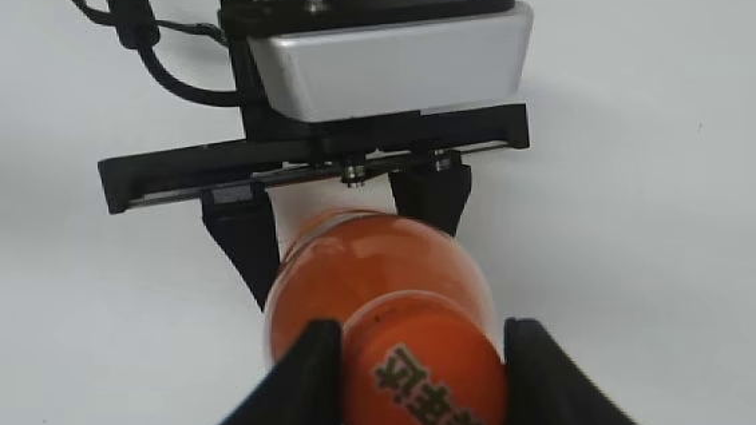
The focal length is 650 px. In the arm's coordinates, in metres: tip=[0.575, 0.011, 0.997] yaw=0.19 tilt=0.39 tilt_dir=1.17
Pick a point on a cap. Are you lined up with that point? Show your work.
Cap: at (424, 400)
Where the gripper would land: (425, 370)
Offset right in the image ≈ -0.004 m
Offset up in the image ≈ 0.000 m
Image right, in the arm's axes = (cos(yaw), sin(yaw)) = (cos(0.19), sin(0.19)) = (0.982, 0.189)
Image up, in the arm's axes = (-sin(yaw), cos(yaw)) = (-0.189, 0.982)
Move = offset right × image right + offset up × image up = -0.004 × (0.982, 0.189) + 0.000 × (-0.189, 0.982) = (-0.004, -0.001) m
New position = tip + move = (0.575, 0.011) + (-0.004, -0.001) = (0.571, 0.010) m
Length of the move = √((-0.004)² + (-0.001)²) = 0.004 m
Lined up (within 0.02 m)? 0.004 < 0.02, so yes
